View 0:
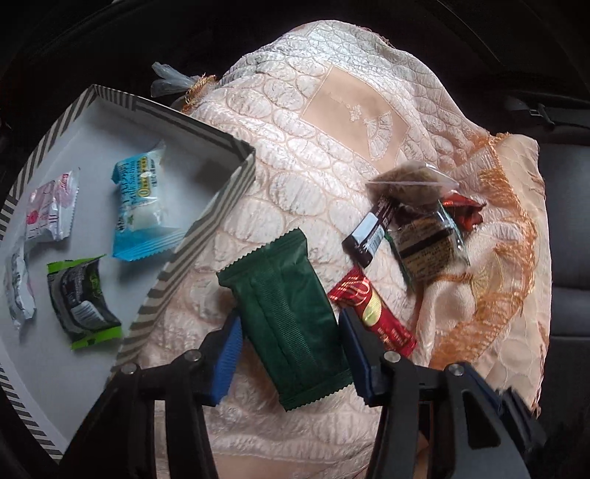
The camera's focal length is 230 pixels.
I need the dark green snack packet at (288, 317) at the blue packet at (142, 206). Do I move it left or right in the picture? Left.
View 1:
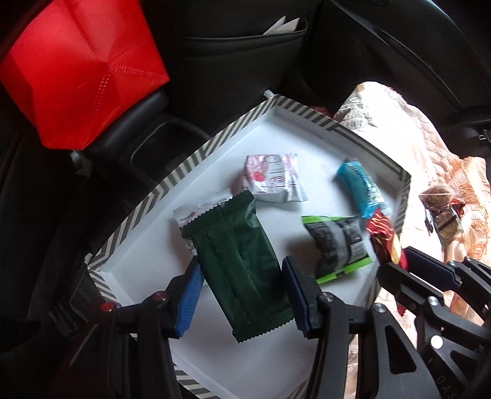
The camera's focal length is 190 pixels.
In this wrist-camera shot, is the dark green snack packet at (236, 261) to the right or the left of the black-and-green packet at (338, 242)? Left.
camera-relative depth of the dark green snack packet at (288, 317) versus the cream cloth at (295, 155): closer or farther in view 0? Closer.
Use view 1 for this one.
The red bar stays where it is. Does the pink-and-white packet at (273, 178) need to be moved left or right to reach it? Right.
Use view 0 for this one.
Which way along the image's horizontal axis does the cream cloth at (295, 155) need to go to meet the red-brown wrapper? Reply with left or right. Right.
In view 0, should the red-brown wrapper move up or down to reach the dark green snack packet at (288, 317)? Down.
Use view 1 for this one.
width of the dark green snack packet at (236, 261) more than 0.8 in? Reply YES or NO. YES.
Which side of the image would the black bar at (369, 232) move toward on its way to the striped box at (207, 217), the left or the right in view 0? Left.
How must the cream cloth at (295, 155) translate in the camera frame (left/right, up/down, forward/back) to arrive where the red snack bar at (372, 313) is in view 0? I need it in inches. Right: 2.1 in, down: 4.8 in, back: 0.9 in.
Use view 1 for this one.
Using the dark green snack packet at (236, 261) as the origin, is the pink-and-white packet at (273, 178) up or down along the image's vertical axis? Up.
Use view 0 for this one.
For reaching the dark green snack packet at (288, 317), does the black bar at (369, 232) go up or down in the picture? Down.
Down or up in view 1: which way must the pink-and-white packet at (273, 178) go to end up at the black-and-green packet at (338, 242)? Down.
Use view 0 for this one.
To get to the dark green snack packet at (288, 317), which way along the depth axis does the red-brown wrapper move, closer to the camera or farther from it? Closer.
